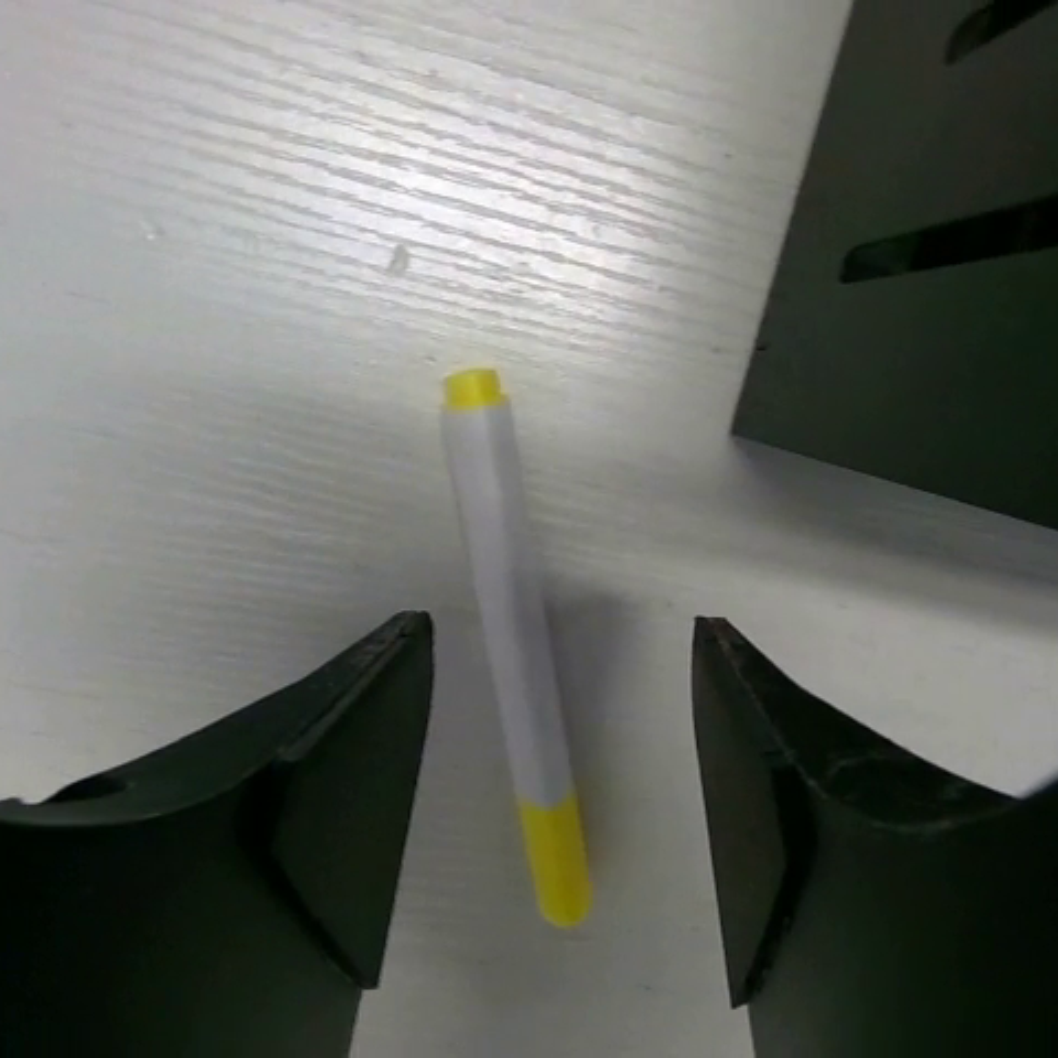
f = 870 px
> Guess the length of the white-and-yellow pen. In centimeters, please.
12.4cm
> Do you know how wide the white-and-yellow pen is? In centimeters, please.
1.4cm
